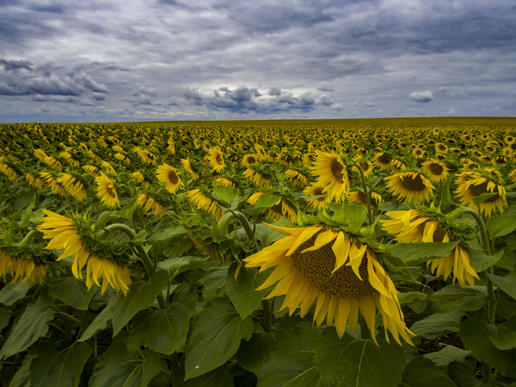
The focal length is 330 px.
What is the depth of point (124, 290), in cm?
66.8
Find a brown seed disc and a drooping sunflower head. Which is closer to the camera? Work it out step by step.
Brown seed disc: at (323, 270), depth ≈ 50.6 cm
Drooping sunflower head: at (410, 186), depth ≈ 145.7 cm
Comparison: 50.6 < 145.7
Answer: brown seed disc
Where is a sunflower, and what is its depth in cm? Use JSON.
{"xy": [330, 278], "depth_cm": 50.8}
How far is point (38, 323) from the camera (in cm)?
80.7
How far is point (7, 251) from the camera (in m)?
0.708
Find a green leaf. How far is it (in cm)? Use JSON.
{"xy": [214, 337], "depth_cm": 65.9}
